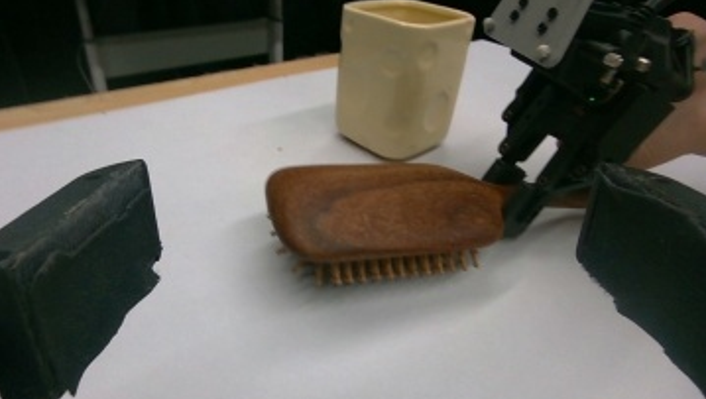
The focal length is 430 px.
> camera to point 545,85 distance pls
About 0.262m from the camera.
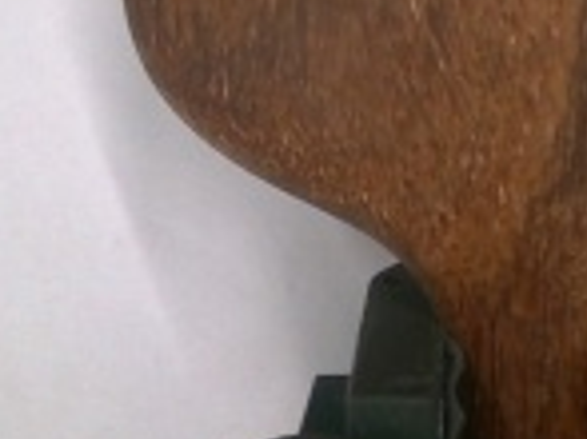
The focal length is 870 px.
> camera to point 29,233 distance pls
About 0.119m from the camera.
